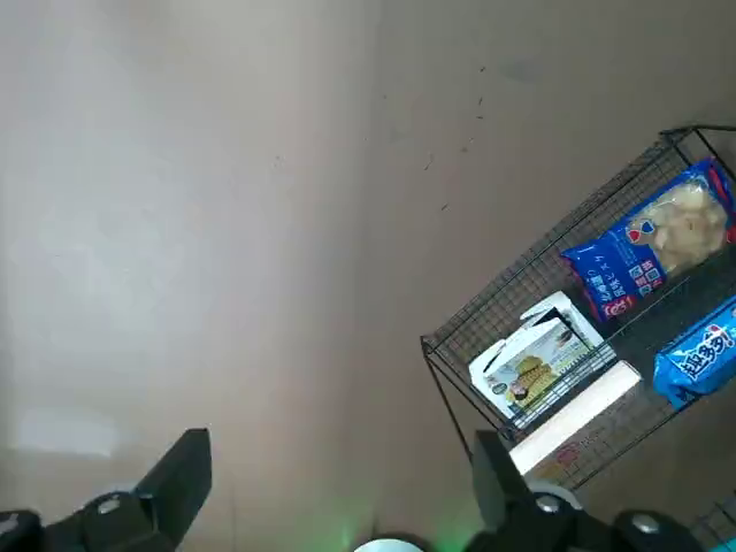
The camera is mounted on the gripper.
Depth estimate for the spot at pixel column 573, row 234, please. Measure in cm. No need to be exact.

57 cm

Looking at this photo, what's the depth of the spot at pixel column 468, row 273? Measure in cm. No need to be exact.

59 cm

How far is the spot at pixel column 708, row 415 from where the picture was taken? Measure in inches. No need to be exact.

24 in

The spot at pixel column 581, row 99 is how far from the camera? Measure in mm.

538 mm

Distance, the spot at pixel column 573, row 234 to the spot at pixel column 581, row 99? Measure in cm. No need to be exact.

16 cm

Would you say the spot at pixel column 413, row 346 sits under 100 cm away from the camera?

yes

